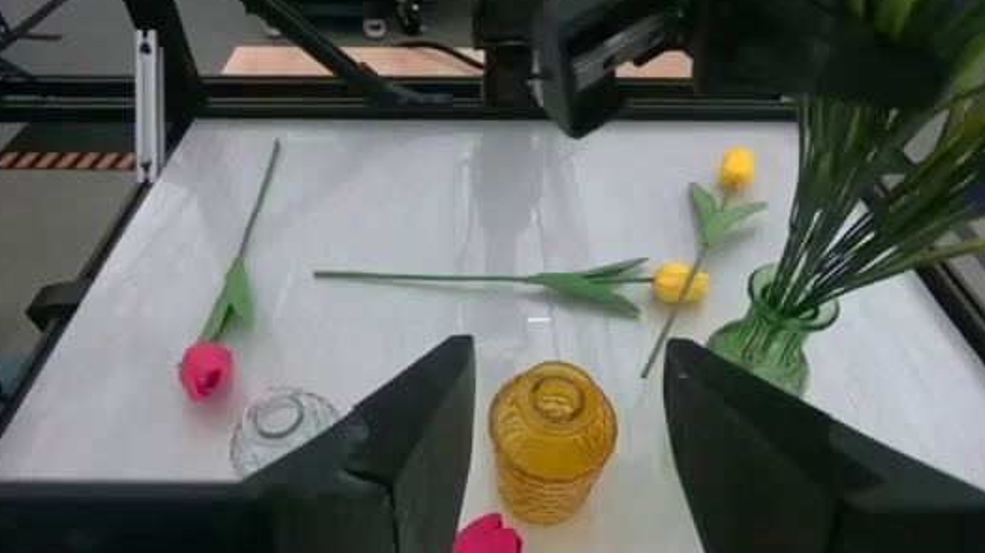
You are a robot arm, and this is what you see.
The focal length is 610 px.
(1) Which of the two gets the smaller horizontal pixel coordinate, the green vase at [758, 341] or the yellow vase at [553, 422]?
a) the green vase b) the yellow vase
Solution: b
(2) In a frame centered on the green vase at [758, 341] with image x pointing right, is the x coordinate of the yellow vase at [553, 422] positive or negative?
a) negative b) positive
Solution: a
